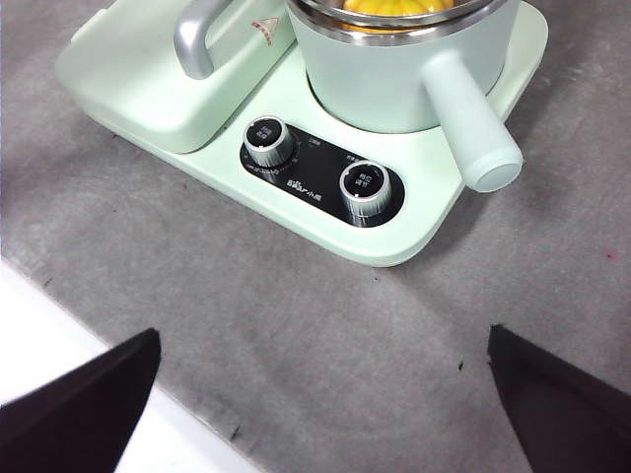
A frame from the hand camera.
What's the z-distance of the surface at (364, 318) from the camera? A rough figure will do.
about 33 cm

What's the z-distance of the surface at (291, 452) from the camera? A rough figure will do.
about 30 cm

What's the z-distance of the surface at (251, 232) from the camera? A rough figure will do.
about 38 cm

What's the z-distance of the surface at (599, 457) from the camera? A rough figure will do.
about 8 cm

